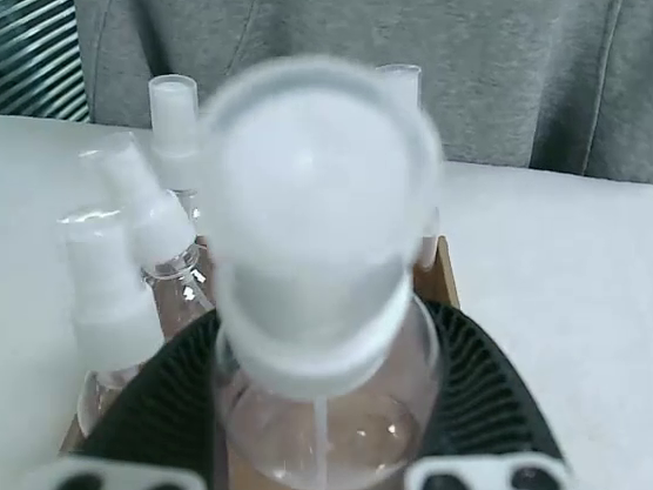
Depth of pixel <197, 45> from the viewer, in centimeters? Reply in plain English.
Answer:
In this image, the depth of pixel <197, 45> is roughly 40.6cm.
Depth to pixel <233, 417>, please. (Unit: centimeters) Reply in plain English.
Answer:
In camera coordinates, pixel <233, 417> has a depth of 10.1cm.
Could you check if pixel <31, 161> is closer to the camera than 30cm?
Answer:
Nope.
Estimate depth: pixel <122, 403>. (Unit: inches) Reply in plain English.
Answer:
In this image, the depth of pixel <122, 403> is roughly 3.7in.
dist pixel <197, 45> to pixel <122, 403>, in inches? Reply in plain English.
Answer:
The 3D distance between pixel <197, 45> and pixel <122, 403> comes to 14.4in.
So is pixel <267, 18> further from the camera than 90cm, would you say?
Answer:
Nope.
